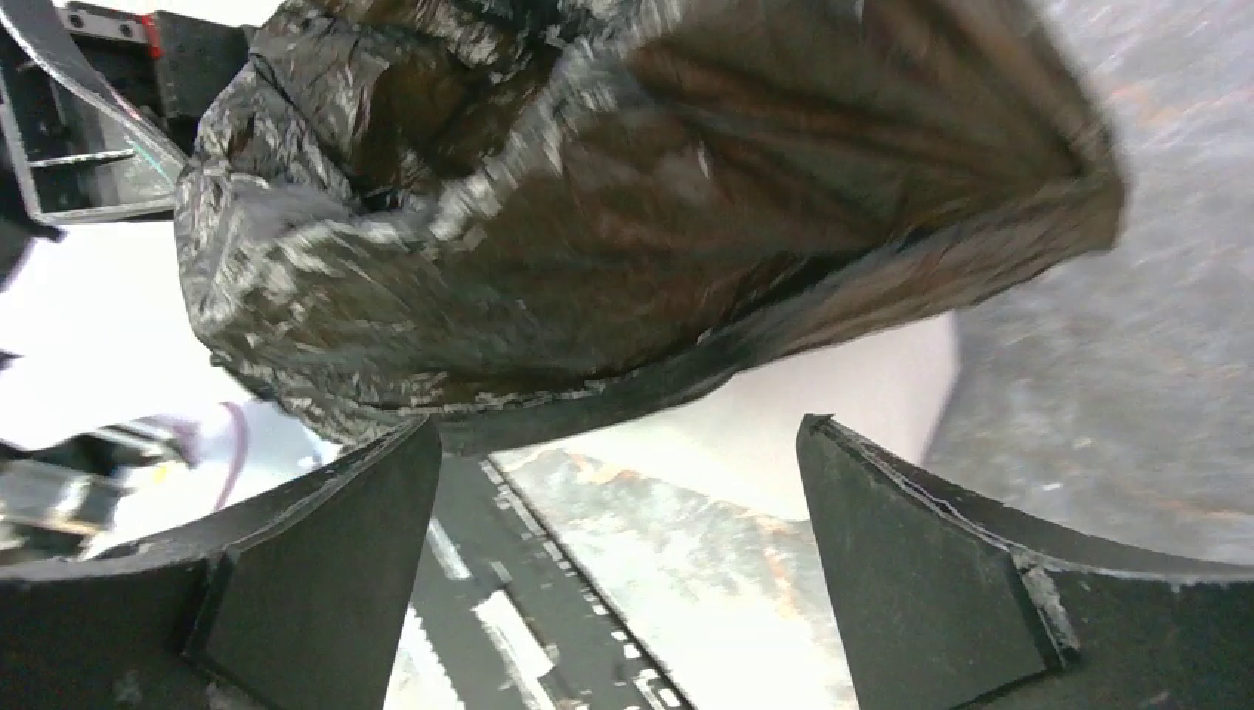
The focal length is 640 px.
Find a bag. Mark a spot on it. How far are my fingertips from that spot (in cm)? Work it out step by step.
Where the fingertips would meet: pixel (616, 429), depth ≈ 15.0 cm
Bag: pixel (635, 191), depth ≈ 10.3 cm
Ahead = object depth − fingertip depth = 10.3 − 15.0 = -4.7 cm
Right of the fingertips ≈ 0.3 cm
Down from the fingertips ≈ -4.3 cm
Total distance = √(ahead² + right² + down²) = √((-4.7)² + 0.3² + (-4.3)²) = 6.4 cm
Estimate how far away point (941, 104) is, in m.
0.118
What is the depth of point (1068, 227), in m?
0.157
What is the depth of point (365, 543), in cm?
10.7
